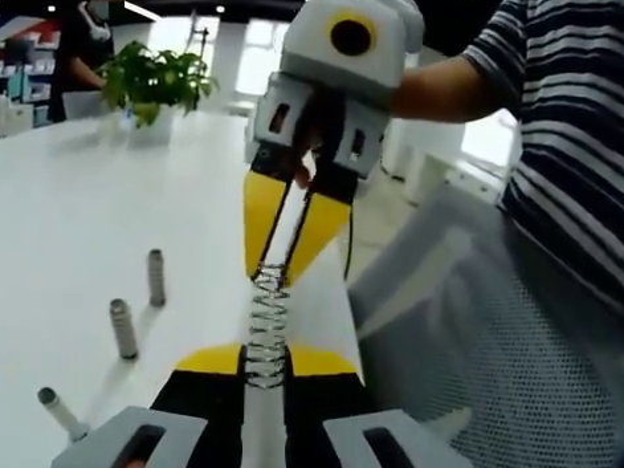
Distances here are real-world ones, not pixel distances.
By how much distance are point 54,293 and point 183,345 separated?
14.6cm

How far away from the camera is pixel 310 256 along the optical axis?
0.13 meters

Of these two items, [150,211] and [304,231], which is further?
[150,211]

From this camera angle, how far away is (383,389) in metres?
0.24

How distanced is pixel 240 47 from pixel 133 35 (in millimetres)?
2064

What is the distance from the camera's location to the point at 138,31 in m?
3.25

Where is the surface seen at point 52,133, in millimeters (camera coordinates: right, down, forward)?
(-962, -366, 663)

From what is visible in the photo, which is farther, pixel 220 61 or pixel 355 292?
pixel 220 61

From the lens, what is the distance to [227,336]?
22.6 centimetres

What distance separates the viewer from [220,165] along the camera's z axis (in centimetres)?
66.5

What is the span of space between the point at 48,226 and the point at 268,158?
14.14 inches

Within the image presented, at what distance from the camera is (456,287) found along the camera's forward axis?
0.24 m

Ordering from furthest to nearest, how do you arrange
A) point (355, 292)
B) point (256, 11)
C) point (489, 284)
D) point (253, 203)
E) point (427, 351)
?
point (256, 11) > point (355, 292) > point (427, 351) > point (489, 284) > point (253, 203)

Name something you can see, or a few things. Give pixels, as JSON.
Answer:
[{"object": "spring", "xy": [265, 330]}]

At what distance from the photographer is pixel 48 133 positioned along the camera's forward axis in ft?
2.15

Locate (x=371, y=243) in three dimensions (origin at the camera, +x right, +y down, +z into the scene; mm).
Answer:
(504, 82, 2339)

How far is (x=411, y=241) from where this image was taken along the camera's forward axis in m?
0.29

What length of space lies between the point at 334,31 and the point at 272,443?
258mm
